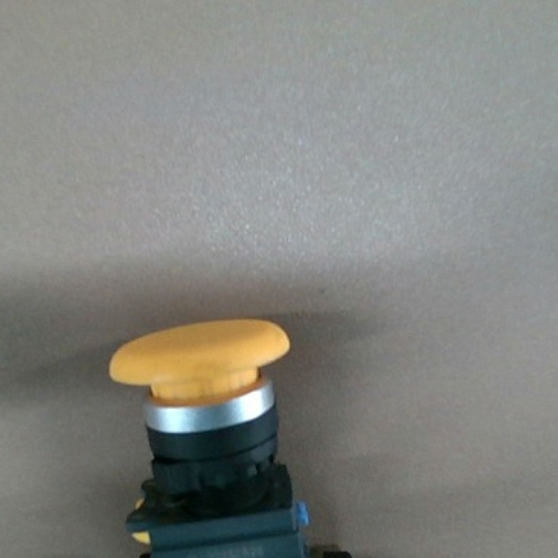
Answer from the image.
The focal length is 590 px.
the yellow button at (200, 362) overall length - 0.040 meters
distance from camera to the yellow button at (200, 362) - 0.131 meters
